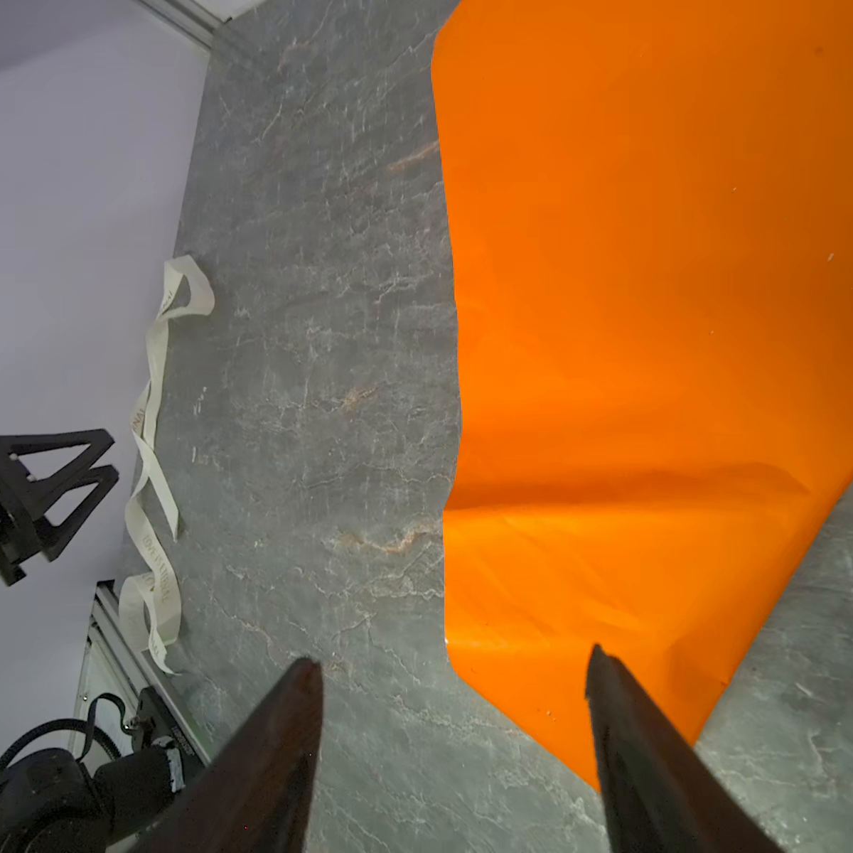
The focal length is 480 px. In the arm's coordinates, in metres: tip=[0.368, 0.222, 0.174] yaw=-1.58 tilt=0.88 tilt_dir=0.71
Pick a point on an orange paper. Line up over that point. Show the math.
Orange paper: pixel (738, 182)
Going straight down, the gripper lands at: (634, 588)
Offset right in the image ≈ 0.045 m
Offset up in the image ≈ 0.149 m
Image right, in the arm's axes = (cos(yaw), sin(yaw)) = (cos(-1.58), sin(-1.58)) = (-0.009, -1.000)
Image up, in the arm's axes = (-sin(yaw), cos(yaw)) = (1.000, -0.009)
Move = offset right × image right + offset up × image up = 0.045 × (-0.009, -1.000) + 0.149 × (1.000, -0.009) = (0.149, -0.046) m
New position = tip + move = (0.368, 0.222) + (0.149, -0.046) = (0.517, 0.176) m
Length of the move = √(0.149² + (-0.046)²) = 0.156 m
Already lined up (within 0.02 m)? 0.156 ≥ 0.02, so no
